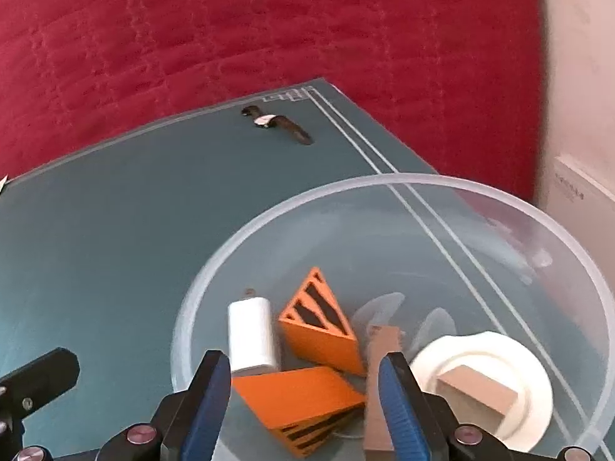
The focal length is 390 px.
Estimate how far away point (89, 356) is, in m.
0.227
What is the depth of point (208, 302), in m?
0.205
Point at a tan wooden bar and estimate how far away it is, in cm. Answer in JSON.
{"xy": [378, 436], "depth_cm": 13.4}
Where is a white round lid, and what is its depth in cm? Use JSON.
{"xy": [532, 405], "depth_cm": 13.2}
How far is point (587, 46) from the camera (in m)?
0.517
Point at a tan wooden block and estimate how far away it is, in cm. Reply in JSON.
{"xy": [478, 391], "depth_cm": 13.2}
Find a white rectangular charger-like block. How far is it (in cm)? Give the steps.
Pixel: (251, 336)
Opposite edges: (228, 340), (275, 332)
Size in pixels = √((275 − 228)² + (340 − 332)²) = 48 px
Real size ≈ 2.3 cm
Distance from the camera = focal length × real size ÷ size in pixels = 390 × 2.3 ÷ 48 = 18.7 cm
